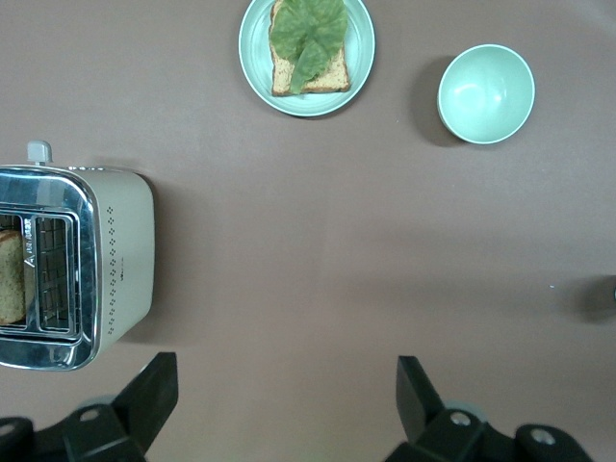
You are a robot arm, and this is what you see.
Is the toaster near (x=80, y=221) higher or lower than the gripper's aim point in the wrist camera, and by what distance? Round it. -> Up 0.05 m.
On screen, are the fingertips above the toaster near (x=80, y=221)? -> No.
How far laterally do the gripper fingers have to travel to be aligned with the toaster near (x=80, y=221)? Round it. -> Left 0.26 m.
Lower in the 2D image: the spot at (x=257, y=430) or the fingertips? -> The spot at (x=257, y=430).
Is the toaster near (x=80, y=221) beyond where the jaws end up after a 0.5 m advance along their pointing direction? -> No.
